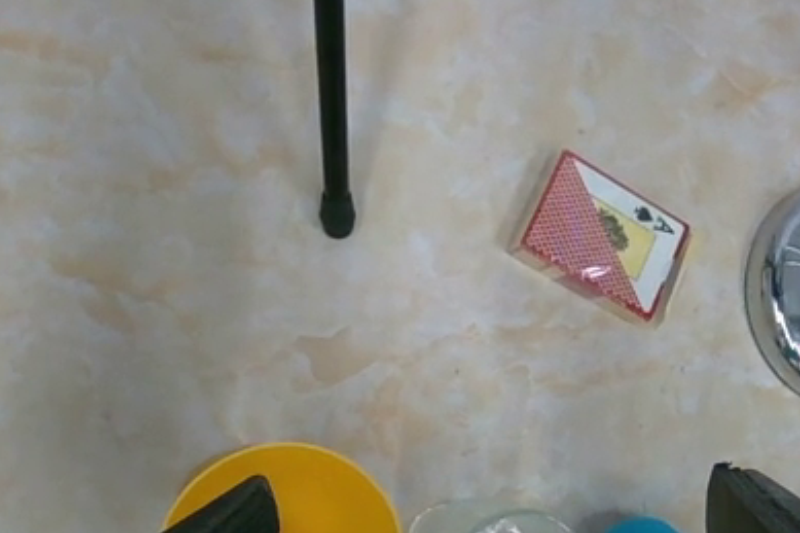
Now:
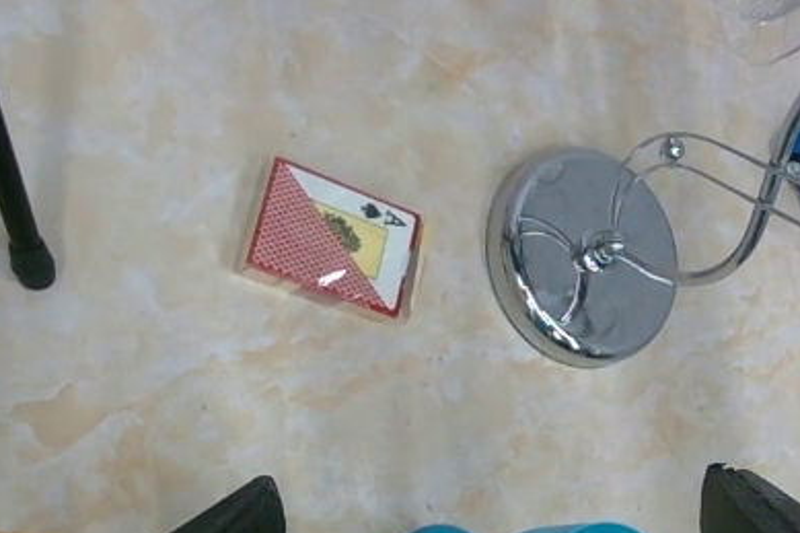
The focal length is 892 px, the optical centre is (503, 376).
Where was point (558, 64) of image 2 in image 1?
out of view
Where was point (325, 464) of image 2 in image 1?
[556, 447]
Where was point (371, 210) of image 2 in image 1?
[643, 214]
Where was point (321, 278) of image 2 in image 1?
[585, 270]
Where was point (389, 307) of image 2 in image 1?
[644, 310]
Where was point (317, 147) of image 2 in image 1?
[602, 146]
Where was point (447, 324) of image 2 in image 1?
[695, 336]
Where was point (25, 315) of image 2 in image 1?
[321, 259]
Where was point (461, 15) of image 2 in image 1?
[762, 37]
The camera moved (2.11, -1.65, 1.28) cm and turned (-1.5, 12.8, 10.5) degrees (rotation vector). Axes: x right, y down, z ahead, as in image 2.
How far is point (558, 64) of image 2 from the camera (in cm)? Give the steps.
In image 1: out of view, so can't triangulate
Estimated depth ≈ 61.8 cm
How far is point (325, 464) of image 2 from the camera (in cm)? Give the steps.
In image 1: (556, 447)
Lens distortion: small
Without the rotation = (556, 447) rotated by (1.5, -12.8, -10.5) degrees = (367, 432)
Shift in x = 367 - 325 = 42 px
Pixels from centre = 367 - 503 = -136 px
Depth = (focal length × move right - pixels from centre × move ahead) / shift = (892 × 2.11 - (-136) × 1.28) / 42 = (1882.12 - (-174.08)) / 42 = 2056.2 / 42 = 49.0 cm
